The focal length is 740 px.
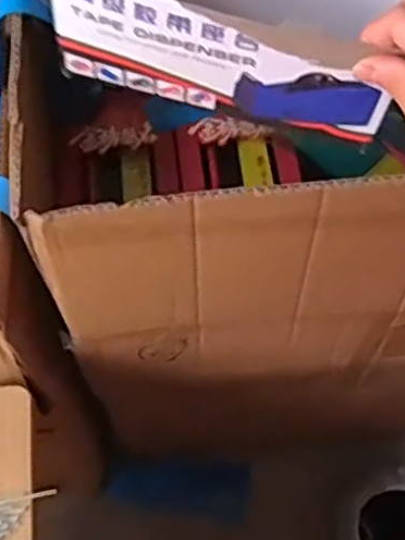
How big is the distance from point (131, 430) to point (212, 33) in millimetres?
698

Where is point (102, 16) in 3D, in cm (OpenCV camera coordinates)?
(-5.8, -14.6, 41.7)

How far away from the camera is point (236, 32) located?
1.299 feet

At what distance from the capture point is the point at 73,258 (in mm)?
508

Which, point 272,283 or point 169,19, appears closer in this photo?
point 169,19

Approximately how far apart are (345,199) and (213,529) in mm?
712

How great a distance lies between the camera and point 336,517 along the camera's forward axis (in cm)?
103.6

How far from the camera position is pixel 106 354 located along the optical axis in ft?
2.192

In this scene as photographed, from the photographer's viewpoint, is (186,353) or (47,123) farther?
(186,353)

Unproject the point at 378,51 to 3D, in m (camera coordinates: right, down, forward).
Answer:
(0.093, -0.115, 0.381)

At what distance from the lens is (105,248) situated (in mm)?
502

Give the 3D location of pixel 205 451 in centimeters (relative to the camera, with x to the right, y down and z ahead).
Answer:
(0.4, 25.3, 105.0)

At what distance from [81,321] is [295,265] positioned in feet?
0.595

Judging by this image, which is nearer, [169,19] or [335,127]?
[169,19]

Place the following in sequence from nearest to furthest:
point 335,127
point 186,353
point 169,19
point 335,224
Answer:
point 169,19
point 335,127
point 335,224
point 186,353

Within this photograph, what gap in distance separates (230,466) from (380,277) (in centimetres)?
58.8

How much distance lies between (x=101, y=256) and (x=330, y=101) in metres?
0.188

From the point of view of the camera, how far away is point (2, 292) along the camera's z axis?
0.548 meters

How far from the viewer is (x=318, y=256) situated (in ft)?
1.811

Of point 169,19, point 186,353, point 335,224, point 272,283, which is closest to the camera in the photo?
point 169,19

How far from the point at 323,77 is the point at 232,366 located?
1.193 feet

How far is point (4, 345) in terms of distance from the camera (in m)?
0.582

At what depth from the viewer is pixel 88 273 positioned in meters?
0.533
